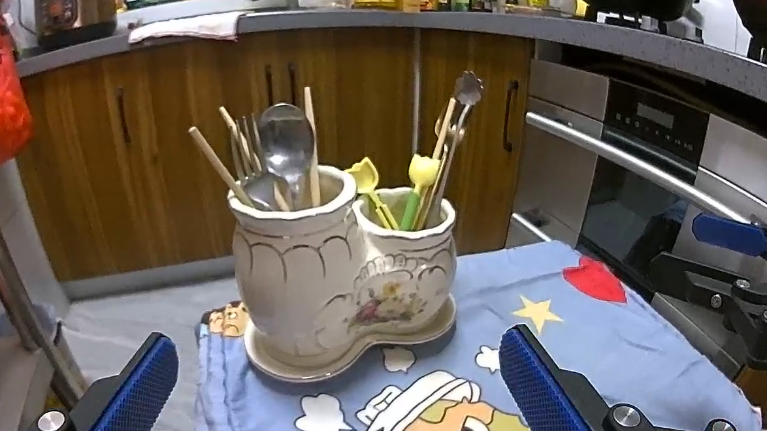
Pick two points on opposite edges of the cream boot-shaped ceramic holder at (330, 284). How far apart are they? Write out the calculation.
True size ≈ 16.0 cm
Edge pixels: (238, 284), (455, 255)
Apparent size = √((455 − 238)² + (284 − 255)²) = 219 px
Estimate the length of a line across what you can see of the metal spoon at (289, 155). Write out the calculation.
True size ≈ 3.5 cm
Edge pixels: (264, 160), (313, 152)
Apparent size = √((313 − 264)² + (160 − 152)²) = 50 px
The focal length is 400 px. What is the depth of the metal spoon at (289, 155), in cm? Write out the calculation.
Distance = focal length × true size ÷ apparent size = 400 × 3.5 ÷ 50 = 28.0 cm
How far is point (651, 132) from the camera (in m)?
0.454
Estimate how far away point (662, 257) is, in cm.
13.3
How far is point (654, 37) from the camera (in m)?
0.376
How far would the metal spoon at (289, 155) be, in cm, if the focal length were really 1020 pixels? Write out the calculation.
Distance = focal length × true size ÷ apparent size = 1020 × 3.5 ÷ 50 = 71.4 cm
